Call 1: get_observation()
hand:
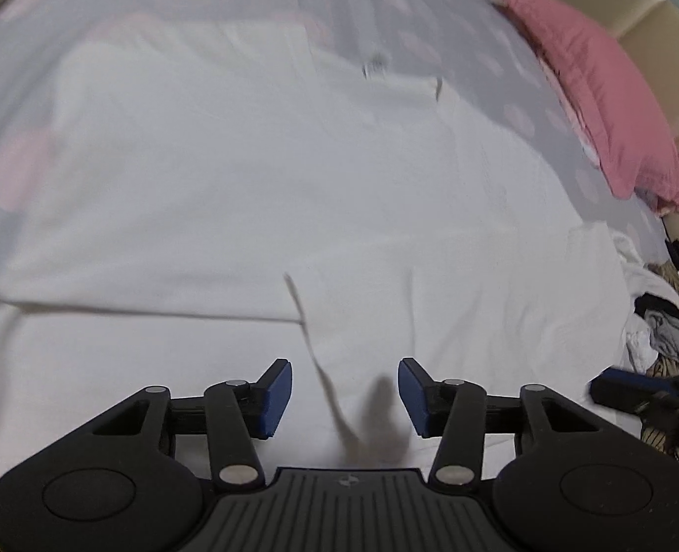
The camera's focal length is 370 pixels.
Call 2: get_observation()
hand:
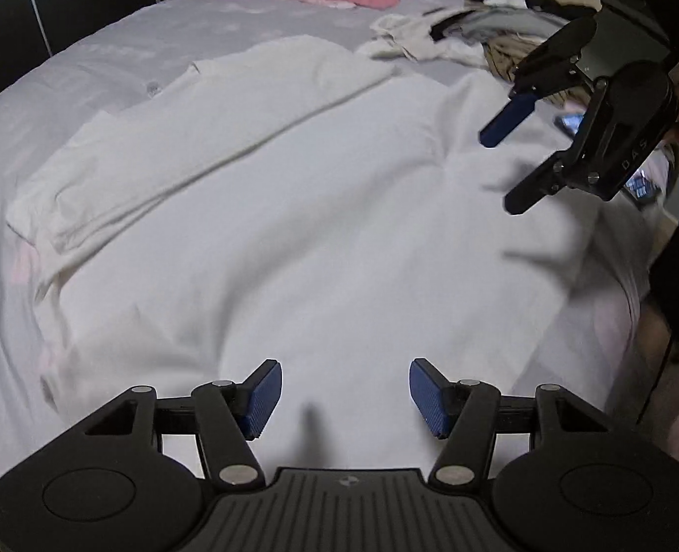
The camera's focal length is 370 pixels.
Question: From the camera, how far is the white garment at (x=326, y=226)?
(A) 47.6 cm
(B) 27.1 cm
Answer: B

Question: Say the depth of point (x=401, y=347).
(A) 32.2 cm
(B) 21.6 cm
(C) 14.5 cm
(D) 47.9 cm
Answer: B

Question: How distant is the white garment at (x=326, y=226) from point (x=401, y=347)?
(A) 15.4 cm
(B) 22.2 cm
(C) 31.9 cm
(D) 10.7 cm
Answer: D

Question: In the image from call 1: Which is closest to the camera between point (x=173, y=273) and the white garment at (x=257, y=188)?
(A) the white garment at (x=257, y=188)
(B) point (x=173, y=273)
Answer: B

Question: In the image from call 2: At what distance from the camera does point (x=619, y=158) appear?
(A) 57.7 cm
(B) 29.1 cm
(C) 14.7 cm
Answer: C

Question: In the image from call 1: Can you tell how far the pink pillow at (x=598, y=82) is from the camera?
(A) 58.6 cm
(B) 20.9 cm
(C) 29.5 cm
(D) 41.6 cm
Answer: A

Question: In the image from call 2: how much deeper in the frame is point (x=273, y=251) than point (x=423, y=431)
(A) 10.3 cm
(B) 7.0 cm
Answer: B

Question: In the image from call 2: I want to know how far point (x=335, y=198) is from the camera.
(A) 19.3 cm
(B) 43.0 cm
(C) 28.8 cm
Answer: C

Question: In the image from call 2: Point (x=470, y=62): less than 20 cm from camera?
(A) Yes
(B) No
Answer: B

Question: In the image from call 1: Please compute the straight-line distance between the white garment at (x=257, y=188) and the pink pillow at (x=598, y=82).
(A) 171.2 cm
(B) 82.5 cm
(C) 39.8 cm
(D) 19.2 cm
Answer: B

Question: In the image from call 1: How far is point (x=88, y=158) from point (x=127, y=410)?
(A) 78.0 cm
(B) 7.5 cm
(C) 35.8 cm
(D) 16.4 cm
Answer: D

